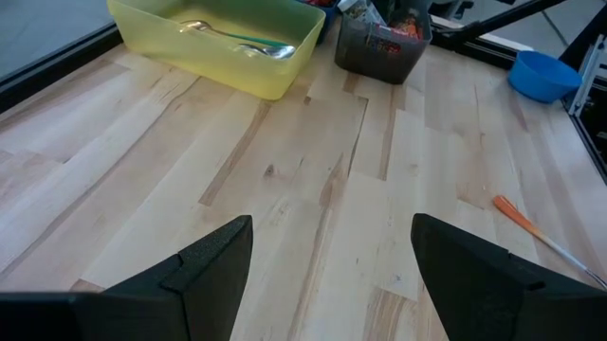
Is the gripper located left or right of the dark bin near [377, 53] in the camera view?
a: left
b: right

a

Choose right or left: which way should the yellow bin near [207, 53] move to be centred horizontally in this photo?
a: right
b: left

a

